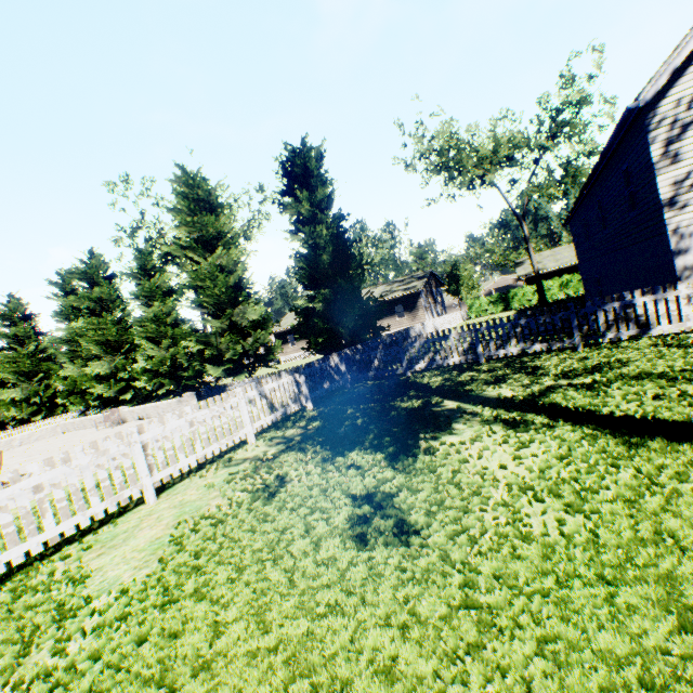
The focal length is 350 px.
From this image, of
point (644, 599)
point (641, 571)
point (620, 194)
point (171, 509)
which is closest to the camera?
point (644, 599)

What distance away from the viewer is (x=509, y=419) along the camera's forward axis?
233 inches

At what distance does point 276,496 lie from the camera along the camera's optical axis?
16.7 ft

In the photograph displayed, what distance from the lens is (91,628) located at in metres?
3.35

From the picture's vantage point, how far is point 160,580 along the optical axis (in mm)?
3779

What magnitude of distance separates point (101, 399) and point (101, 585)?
2436cm

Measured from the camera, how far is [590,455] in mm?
4055

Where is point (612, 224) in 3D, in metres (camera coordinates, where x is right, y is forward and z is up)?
(11.17, 14.55, 5.12)

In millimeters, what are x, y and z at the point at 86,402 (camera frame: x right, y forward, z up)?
(-19881, 26453, -4257)

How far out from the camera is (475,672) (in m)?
2.03

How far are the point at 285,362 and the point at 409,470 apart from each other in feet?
137

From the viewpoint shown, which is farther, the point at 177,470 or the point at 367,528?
the point at 177,470

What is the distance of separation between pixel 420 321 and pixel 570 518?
33.9m

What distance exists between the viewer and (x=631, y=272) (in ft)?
43.9

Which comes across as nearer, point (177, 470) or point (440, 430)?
point (440, 430)

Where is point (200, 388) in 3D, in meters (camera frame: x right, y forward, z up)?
(-9.90, 23.55, -2.83)

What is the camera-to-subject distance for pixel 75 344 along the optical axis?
2666 cm

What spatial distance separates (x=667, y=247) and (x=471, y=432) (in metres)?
8.82

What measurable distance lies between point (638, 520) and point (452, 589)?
167 cm

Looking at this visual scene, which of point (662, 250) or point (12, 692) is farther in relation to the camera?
point (662, 250)

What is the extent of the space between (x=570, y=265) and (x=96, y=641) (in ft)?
140

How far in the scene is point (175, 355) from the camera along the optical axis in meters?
22.9

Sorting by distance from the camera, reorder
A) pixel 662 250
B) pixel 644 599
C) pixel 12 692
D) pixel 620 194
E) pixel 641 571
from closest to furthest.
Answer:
pixel 644 599 → pixel 641 571 → pixel 12 692 → pixel 662 250 → pixel 620 194
